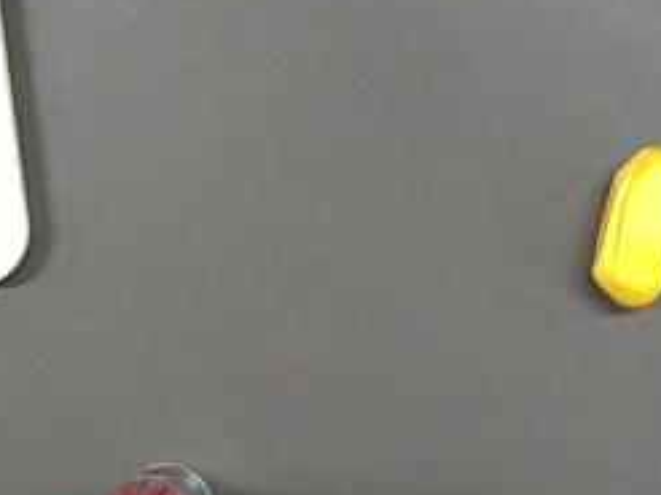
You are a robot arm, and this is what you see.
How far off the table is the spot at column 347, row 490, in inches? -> Its height is 0 inches.
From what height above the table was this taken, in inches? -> It's 23 inches up.
